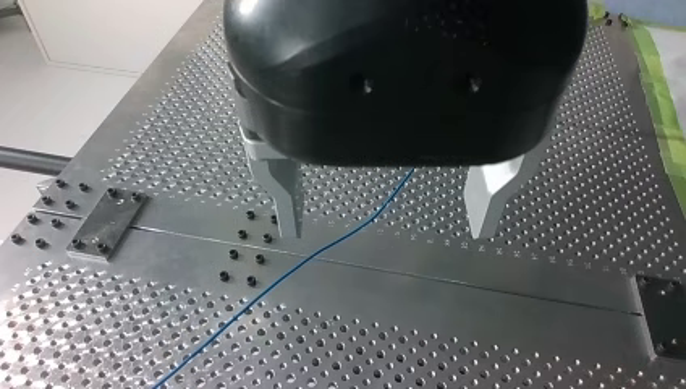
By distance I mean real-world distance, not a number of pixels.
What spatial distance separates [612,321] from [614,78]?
491 mm

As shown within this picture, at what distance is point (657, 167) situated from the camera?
2.235ft

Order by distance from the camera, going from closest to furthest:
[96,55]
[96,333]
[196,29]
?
[96,333] < [196,29] < [96,55]

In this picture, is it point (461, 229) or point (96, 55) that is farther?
point (96, 55)

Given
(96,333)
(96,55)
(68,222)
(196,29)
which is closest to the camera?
(96,333)

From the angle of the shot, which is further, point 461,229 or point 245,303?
point 461,229

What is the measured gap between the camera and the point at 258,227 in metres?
0.58

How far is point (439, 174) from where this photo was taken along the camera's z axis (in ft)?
2.15

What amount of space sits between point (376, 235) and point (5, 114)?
177.1 centimetres

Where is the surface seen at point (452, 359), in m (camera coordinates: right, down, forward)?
(0.101, 0.146, 0.483)

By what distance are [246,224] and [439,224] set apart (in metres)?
0.23

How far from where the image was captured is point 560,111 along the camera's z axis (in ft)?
2.50

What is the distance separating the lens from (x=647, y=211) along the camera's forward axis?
0.62 metres

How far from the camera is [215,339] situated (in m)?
0.48

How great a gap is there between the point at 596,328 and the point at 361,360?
247 mm

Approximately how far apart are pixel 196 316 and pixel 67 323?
125 mm

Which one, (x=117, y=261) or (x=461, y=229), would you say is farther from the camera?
(x=461, y=229)

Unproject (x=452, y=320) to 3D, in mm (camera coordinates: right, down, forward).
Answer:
(107, 114, 508)

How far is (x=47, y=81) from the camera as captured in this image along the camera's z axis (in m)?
1.88

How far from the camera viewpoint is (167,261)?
54.1 centimetres

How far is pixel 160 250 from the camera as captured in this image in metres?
0.55

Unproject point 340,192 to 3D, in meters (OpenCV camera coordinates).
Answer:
(-0.010, -0.023, 0.624)

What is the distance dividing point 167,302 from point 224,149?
239 millimetres
